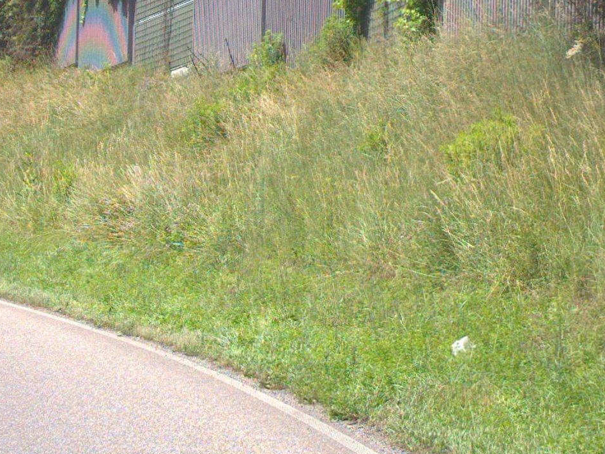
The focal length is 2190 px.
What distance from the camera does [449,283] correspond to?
21.2 metres

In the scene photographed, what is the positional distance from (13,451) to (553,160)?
9689 mm

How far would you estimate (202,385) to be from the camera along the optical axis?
55.9 ft

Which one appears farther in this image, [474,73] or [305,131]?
[305,131]

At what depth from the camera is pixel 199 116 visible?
41.6m

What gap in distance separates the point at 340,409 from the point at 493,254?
5.56m

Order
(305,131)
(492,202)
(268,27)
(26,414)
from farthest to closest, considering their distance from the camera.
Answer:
1. (268,27)
2. (305,131)
3. (492,202)
4. (26,414)

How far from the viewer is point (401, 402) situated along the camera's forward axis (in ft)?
47.8

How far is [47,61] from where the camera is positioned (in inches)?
2501

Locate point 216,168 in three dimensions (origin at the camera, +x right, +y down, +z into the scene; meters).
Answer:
(-1.29, -0.87, 32.83)

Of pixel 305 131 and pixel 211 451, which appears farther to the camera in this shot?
pixel 305 131

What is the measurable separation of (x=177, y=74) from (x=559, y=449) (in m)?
38.1

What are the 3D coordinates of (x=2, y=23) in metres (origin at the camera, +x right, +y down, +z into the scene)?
(-8.91, -6.00, 64.77)

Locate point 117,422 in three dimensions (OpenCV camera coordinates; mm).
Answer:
(-1192, 1255, 14121)

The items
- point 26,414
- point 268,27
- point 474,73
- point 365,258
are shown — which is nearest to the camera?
point 26,414

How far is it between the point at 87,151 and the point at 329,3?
19.3 ft

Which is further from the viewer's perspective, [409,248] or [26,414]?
[409,248]

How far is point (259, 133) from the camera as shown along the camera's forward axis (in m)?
33.6

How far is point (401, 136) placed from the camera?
90.6 ft

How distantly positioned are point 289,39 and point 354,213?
19533mm

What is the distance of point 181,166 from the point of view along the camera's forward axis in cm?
3384

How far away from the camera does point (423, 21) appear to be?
3651 cm

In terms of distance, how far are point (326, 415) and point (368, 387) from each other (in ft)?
1.62
